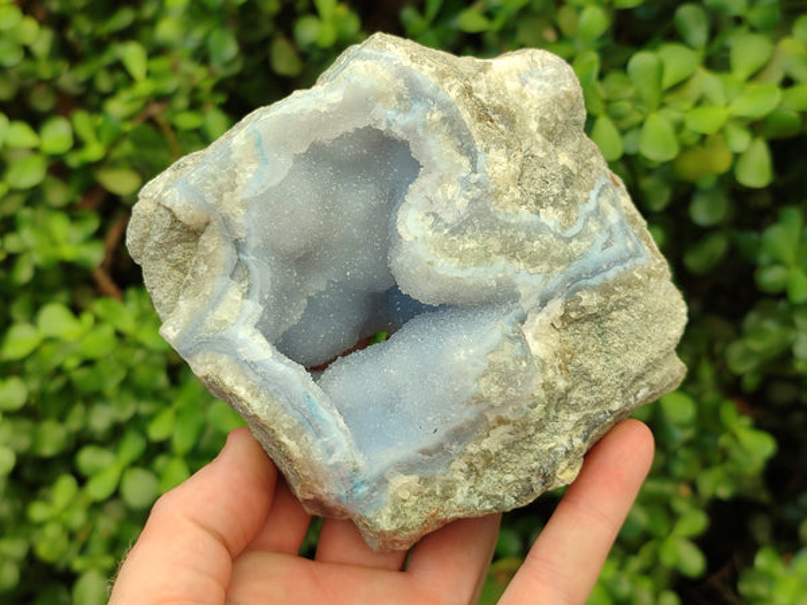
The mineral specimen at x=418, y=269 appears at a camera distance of 25.5 centimeters.
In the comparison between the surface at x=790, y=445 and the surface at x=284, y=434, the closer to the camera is the surface at x=284, y=434.
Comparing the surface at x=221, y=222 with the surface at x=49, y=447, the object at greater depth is the surface at x=49, y=447.
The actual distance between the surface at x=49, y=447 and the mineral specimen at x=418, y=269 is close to 13.0 centimeters.
